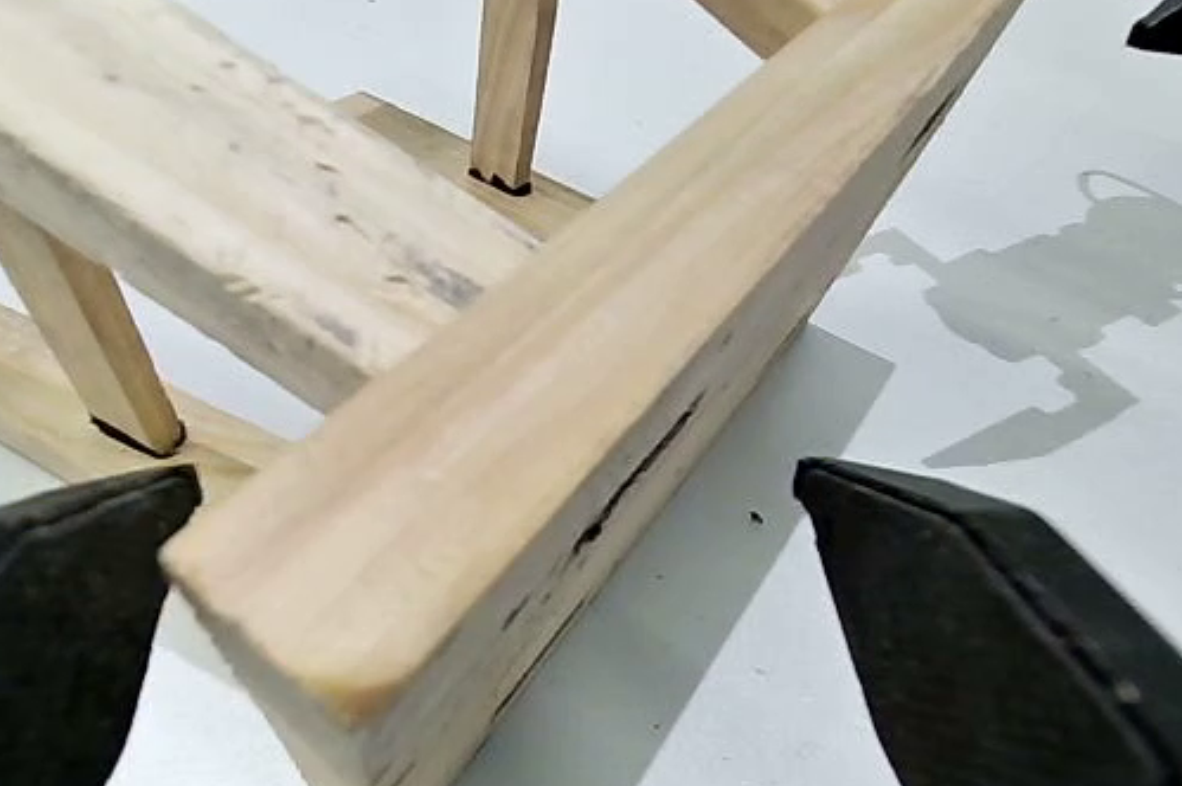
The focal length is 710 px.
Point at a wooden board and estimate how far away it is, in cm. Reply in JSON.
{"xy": [164, 152], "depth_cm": 10.3}
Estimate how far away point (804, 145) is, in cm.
12.2
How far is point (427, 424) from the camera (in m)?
0.079
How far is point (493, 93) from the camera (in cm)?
26.5
